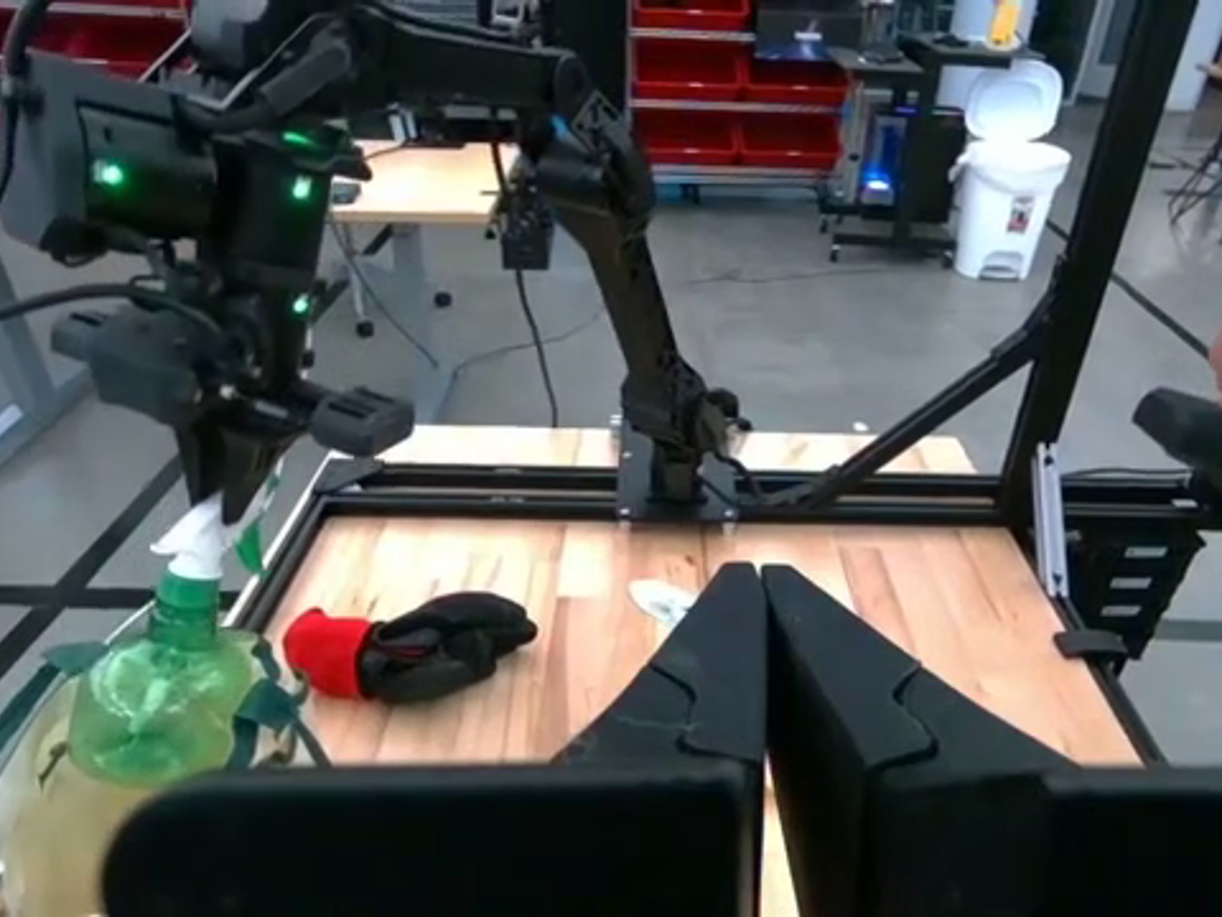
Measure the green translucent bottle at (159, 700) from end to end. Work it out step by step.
Actual span ≈ 11.4 cm
Endpoints: (133, 782), (201, 571)
Span in pixels = √((201 − 133)² + (782 − 571)²) = 222 px
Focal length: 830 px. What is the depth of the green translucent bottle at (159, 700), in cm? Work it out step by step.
Distance = focal length × actual span / span in pixels = 830 × 11.4 / 222 = 42.6 cm
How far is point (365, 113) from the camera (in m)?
0.415
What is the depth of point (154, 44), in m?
4.193
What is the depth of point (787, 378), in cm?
308.9
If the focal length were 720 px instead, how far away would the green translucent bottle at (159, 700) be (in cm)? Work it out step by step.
Distance = focal length × actual span / span in pixels = 720 × 11.4 / 222 = 37.0 cm
